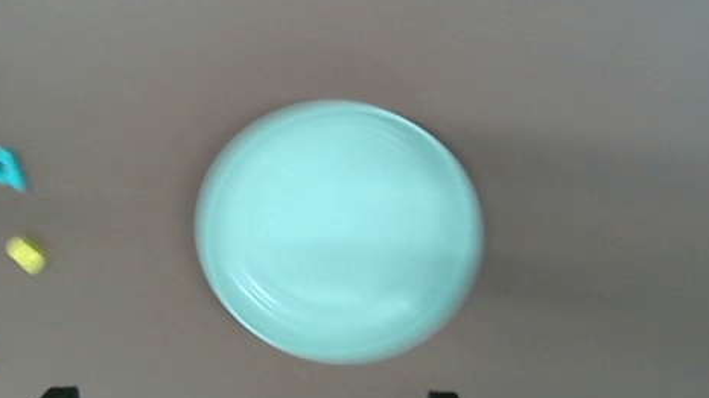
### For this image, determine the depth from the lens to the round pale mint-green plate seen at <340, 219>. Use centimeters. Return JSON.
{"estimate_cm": 43.9}

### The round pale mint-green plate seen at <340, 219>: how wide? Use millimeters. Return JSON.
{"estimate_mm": 201}

